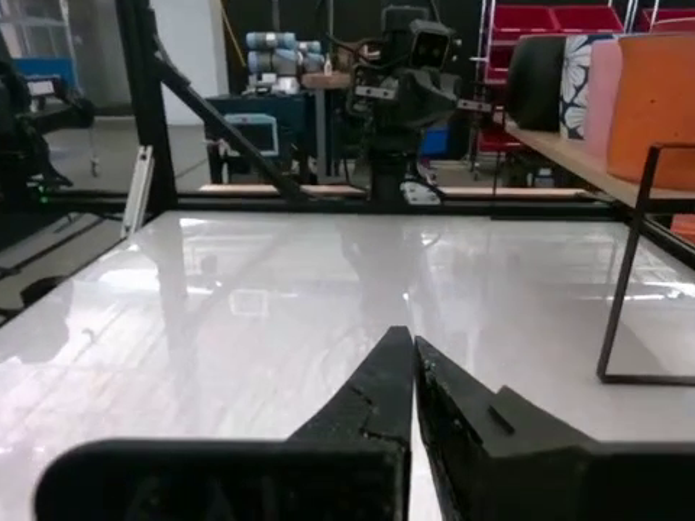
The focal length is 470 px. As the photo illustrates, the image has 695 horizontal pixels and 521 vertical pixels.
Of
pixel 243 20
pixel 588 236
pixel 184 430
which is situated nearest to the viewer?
pixel 184 430

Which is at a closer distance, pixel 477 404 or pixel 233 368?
pixel 477 404

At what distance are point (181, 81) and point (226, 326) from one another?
42.0cm

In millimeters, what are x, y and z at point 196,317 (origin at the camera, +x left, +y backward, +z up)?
(145, -453, -55)

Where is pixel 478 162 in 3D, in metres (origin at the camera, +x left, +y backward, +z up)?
(-1.248, -4.430, 0.929)

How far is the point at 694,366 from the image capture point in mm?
373

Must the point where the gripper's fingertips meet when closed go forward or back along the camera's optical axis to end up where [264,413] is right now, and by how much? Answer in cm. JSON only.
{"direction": "forward", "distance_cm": 22.1}

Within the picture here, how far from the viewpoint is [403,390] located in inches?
2.87

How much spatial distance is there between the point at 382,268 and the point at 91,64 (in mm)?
5560

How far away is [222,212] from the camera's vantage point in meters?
0.762

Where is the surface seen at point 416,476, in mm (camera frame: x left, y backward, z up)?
(-41, -277, -129)

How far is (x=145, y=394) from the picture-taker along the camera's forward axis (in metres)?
0.349

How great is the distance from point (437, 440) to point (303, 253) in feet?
1.725

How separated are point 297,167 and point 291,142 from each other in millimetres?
195

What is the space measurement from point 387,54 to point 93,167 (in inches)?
185.24

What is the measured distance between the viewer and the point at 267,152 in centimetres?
277.3

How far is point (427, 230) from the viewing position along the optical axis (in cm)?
68.0

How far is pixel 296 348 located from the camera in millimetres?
405

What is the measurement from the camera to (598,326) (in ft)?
1.426

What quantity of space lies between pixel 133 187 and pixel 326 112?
225.4 cm

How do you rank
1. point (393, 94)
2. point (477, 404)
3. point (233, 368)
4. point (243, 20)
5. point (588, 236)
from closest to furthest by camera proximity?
point (477, 404) → point (233, 368) → point (393, 94) → point (588, 236) → point (243, 20)

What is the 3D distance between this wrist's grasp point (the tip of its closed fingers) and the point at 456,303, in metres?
0.385

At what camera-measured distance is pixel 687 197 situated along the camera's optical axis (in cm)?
30.0

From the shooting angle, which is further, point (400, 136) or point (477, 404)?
point (400, 136)

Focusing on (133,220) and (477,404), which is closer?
(477,404)

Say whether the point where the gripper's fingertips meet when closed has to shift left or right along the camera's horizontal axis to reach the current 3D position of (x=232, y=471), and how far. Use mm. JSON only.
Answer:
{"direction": "left", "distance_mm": 22}

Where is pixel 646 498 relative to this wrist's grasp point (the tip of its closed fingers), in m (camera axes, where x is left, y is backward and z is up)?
(-0.010, 0.074, 0.001)
